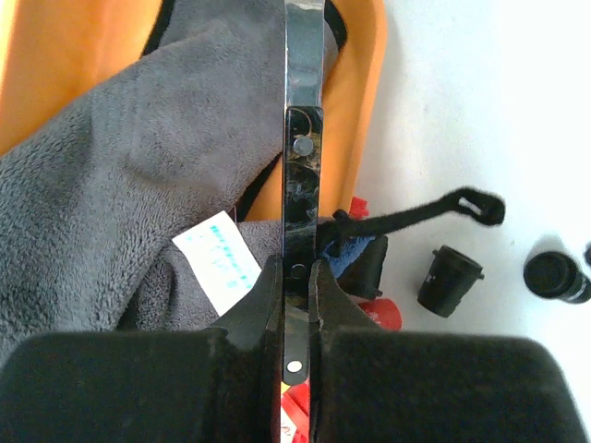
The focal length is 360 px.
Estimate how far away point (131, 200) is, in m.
0.164
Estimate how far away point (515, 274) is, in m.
0.281
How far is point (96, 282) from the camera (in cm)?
14.4
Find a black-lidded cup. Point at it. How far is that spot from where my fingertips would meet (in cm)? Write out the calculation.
Where the fingertips would meet: at (284, 267), depth ≈ 14.9 cm
Black-lidded cup: at (454, 272), depth ≈ 23.9 cm
Forward = object depth - fingertip depth = 23.9 - 14.9 = 9.0 cm
Right of the fingertips ≈ 10.9 cm
Down from the fingertips ≈ 1.4 cm
Straight-line distance = √(forward² + right² + down²) = √(9.0² + 10.9² + 1.4²) = 14.2 cm
